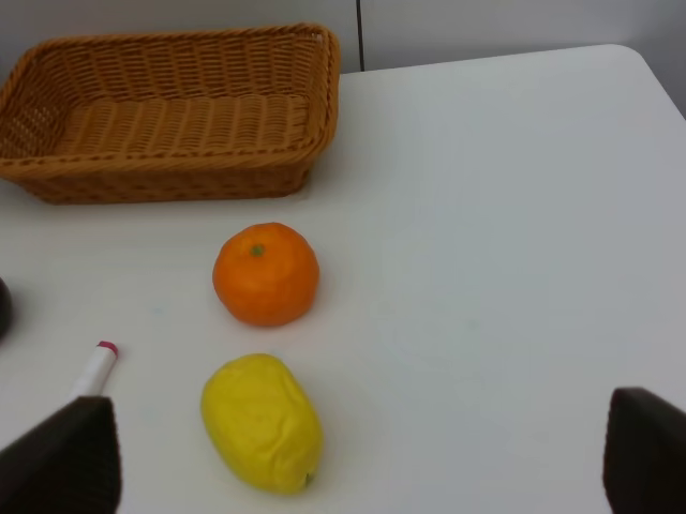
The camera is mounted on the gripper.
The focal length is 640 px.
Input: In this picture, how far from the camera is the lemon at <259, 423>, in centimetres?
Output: 34.5 centimetres
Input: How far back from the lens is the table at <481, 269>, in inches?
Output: 18.6 inches
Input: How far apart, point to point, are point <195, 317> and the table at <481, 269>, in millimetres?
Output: 211 millimetres
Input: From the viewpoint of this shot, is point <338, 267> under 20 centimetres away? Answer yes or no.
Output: No
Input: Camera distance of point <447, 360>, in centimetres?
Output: 42.3 centimetres
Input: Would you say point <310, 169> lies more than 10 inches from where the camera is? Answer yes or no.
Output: Yes
